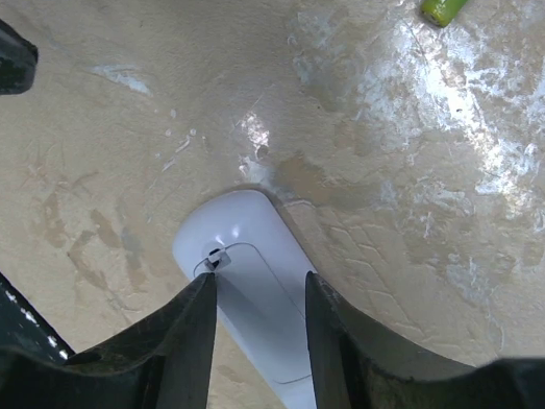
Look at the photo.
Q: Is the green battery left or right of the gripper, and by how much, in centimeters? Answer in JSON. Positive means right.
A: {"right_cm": 5.4}
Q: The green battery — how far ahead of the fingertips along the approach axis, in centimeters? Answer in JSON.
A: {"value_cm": 4.4}
